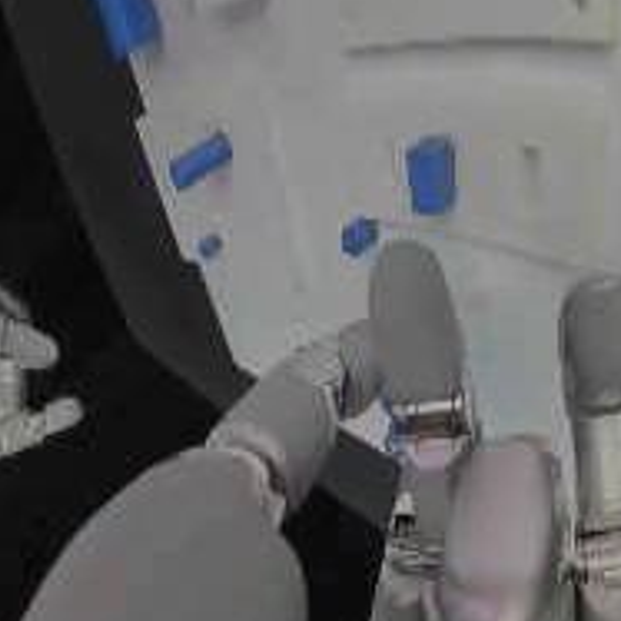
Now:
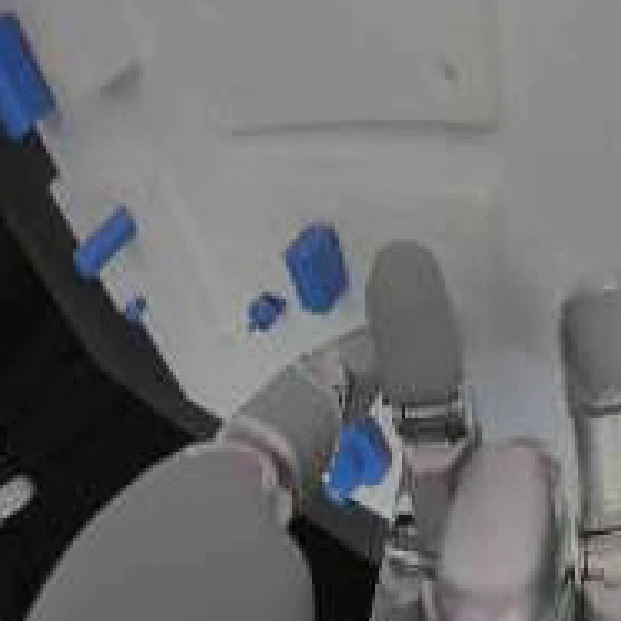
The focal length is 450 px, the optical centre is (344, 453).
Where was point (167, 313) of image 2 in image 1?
[242, 247]
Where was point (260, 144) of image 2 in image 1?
[388, 63]
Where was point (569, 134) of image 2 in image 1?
out of view
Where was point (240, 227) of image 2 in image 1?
[348, 149]
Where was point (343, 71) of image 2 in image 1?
out of view
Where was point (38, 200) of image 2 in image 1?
[109, 147]
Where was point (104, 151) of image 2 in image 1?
[209, 76]
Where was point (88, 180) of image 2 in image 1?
[184, 106]
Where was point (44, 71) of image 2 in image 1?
out of view
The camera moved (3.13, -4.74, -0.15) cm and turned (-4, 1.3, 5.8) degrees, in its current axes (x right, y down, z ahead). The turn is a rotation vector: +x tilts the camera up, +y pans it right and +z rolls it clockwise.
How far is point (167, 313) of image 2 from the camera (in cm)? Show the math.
In image 1: (242, 247)
Lens distortion: too large to triangulate
Depth by eye ≈ 29.7 cm
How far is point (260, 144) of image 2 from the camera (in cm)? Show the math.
In image 1: (388, 63)
Lens distortion: too large to triangulate
Depth by eye ≈ 14.8 cm
